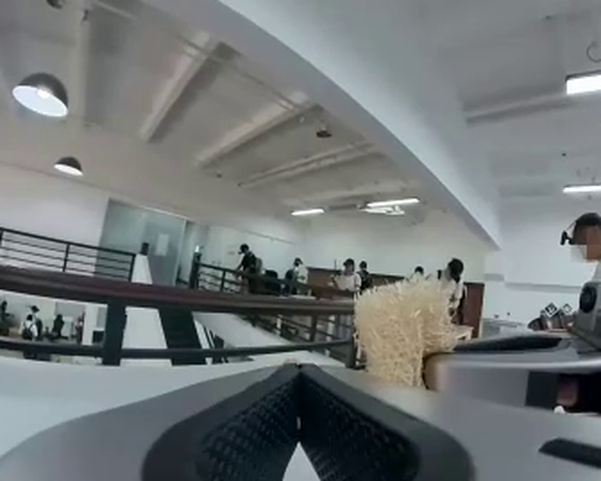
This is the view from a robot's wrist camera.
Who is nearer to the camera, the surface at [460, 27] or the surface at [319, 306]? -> The surface at [319, 306].
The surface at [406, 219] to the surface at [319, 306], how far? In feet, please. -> 17.4 feet.
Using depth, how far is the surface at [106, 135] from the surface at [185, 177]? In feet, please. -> 6.8 feet.
